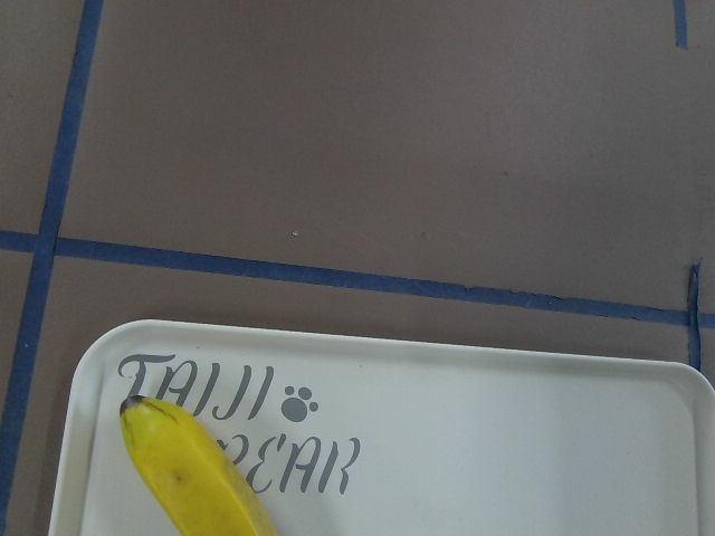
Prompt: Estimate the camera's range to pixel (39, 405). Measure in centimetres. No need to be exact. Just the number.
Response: 26

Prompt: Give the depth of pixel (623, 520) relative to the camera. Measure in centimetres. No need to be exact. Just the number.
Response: 31

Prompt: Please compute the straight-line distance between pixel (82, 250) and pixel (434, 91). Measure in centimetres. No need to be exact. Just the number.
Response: 23

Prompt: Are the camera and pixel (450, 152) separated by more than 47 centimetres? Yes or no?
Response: No.

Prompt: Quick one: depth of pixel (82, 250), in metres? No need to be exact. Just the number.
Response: 0.27

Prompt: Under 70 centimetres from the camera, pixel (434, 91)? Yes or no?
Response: Yes.

